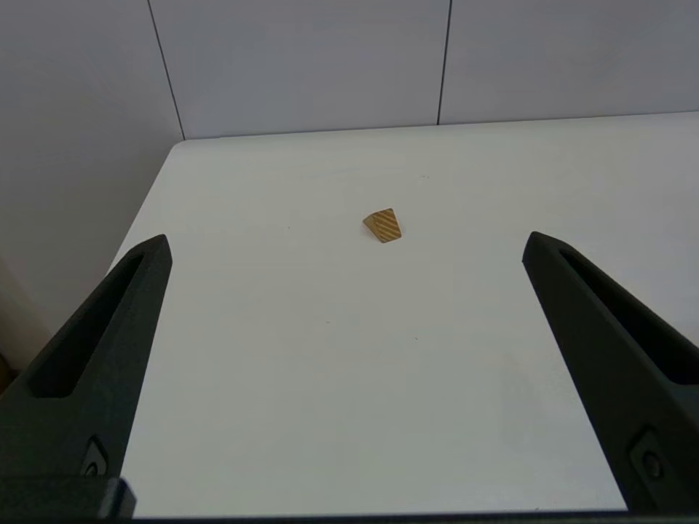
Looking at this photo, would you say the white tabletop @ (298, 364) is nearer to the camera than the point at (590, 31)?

Yes.

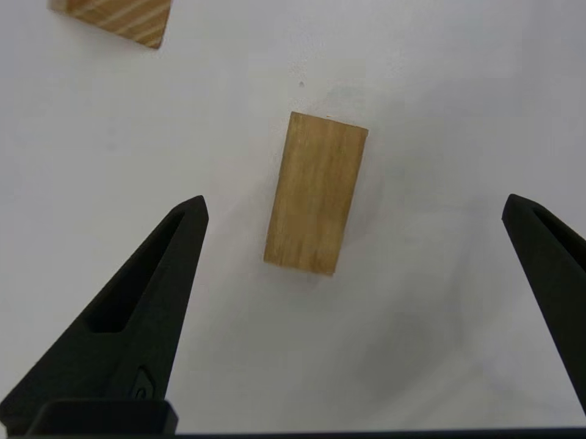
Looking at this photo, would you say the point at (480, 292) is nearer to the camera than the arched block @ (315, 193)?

No.

